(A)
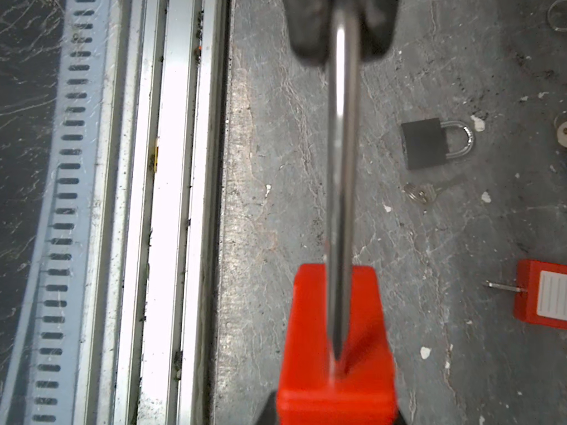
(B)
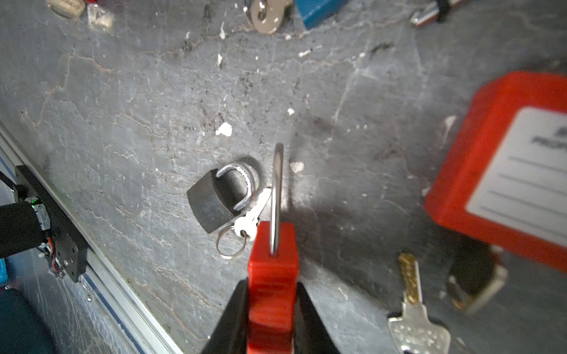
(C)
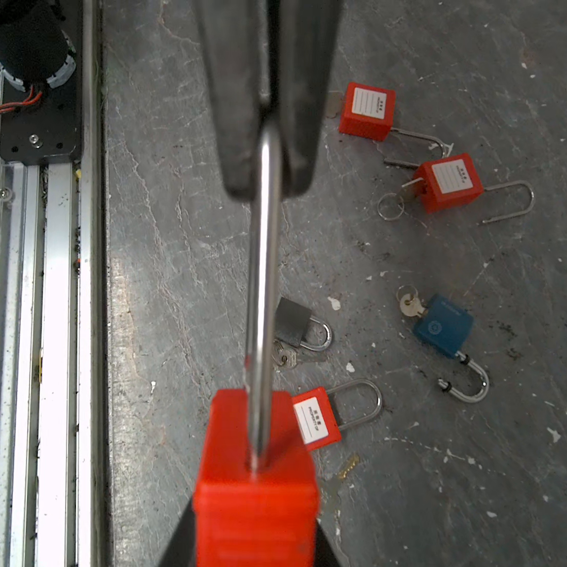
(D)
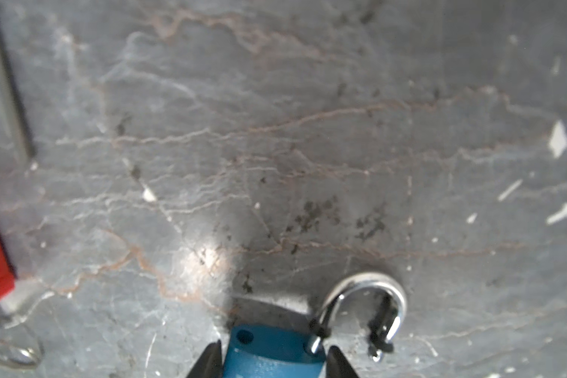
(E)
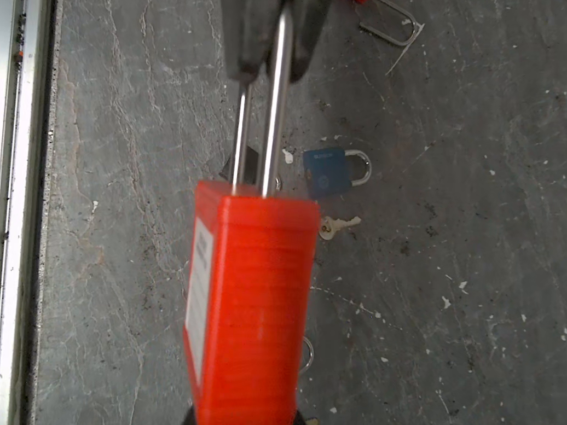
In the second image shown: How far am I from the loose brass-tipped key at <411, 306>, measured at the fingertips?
0.067 m
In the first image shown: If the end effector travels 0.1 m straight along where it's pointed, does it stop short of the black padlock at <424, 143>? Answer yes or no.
yes
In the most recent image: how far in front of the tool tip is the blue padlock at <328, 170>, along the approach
0.237 m
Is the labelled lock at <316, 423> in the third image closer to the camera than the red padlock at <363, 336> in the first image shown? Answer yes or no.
no
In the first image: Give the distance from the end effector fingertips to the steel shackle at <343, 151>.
0.069 m
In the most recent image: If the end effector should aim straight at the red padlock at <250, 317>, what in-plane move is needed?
right 0.002 m, then up 0.040 m
